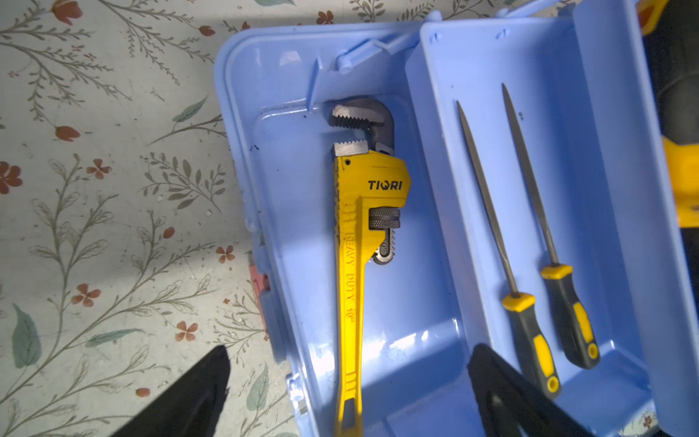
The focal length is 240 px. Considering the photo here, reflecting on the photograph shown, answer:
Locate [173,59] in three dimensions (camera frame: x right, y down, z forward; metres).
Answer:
(-0.126, -0.106, 0.175)

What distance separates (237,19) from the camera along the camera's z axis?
0.188 m

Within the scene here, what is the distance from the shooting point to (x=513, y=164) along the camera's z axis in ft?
0.526

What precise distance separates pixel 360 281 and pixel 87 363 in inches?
7.18

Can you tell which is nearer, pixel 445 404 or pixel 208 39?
pixel 208 39

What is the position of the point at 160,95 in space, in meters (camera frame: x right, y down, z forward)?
(-0.133, -0.080, 0.172)

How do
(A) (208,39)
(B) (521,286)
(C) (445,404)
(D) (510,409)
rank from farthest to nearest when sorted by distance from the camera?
(C) (445,404), (A) (208,39), (B) (521,286), (D) (510,409)

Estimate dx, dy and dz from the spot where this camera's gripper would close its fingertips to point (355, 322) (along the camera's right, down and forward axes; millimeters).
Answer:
(5, 25, 98)

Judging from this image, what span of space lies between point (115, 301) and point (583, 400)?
0.317m

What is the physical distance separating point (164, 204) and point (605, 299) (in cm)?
32.4

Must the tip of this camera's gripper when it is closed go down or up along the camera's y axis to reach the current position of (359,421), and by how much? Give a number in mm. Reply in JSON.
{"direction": "down", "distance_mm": 98}

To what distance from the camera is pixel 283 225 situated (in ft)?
0.628

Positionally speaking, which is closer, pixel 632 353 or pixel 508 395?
pixel 508 395

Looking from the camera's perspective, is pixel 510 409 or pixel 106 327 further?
pixel 106 327

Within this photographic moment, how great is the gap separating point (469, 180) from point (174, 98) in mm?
207

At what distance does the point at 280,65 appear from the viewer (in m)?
0.142

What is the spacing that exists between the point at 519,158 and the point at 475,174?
39 mm

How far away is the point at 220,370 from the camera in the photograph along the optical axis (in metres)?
0.088

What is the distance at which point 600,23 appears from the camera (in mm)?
147

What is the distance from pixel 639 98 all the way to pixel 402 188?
143mm

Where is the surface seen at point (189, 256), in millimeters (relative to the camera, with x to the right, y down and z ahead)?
(-113, 25, 173)

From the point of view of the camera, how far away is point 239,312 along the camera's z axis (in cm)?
18.1

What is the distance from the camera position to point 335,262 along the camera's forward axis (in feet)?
0.660

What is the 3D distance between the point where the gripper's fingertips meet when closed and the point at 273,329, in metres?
0.041

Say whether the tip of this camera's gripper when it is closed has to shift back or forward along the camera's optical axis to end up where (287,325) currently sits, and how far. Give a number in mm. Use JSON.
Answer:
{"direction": "forward", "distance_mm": 23}

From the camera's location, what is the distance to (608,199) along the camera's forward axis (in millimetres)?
169

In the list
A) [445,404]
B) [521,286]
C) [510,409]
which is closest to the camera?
[510,409]
